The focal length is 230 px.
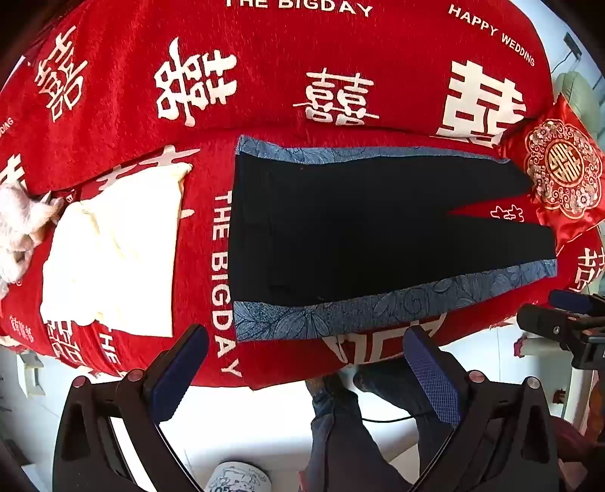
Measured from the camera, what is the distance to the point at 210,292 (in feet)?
1.14

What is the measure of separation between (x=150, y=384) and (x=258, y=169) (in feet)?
1.33

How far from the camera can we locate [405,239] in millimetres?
393

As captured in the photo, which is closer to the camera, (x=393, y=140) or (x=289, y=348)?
(x=289, y=348)

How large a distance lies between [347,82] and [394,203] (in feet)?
0.94

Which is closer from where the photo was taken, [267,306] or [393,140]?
[267,306]

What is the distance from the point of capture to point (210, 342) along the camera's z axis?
332 mm

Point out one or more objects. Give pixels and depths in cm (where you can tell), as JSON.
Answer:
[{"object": "red bedspread", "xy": [265, 75], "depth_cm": 37.0}, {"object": "folded cream garment", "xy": [113, 250], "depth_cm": 35.5}, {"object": "red embroidered cushion", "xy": [563, 170]}]

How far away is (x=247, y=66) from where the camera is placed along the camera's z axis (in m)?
0.34

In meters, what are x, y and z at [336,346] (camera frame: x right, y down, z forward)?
(0.053, 0.144, 0.355)

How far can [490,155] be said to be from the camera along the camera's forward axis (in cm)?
48.7

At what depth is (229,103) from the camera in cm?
41.1

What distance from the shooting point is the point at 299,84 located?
398 mm

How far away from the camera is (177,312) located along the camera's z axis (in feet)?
1.10

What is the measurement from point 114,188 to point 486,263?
84.6 cm

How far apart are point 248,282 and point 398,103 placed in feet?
1.68

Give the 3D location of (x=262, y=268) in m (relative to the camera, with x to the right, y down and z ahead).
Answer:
(-0.063, 0.016, 0.354)
